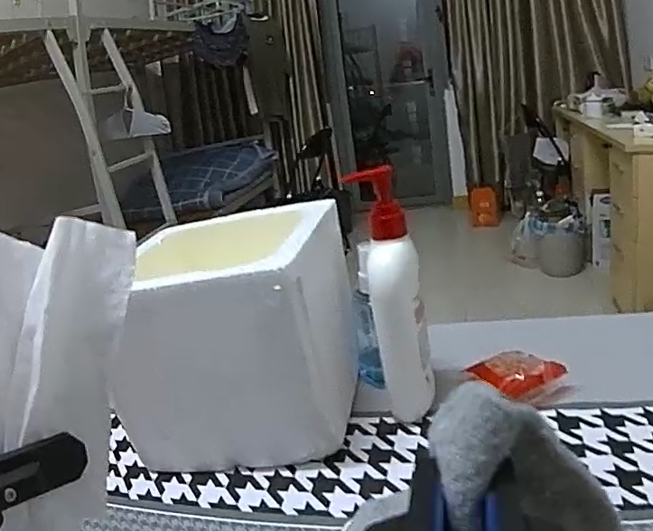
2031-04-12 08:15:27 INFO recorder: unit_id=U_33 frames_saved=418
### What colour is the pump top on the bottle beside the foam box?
The pump top is red.

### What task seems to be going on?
Picking up a grey cloth item

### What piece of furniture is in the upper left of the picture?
A bunk bed

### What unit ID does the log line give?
The unit ID is U_33.

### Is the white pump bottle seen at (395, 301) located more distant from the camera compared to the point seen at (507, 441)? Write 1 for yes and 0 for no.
1

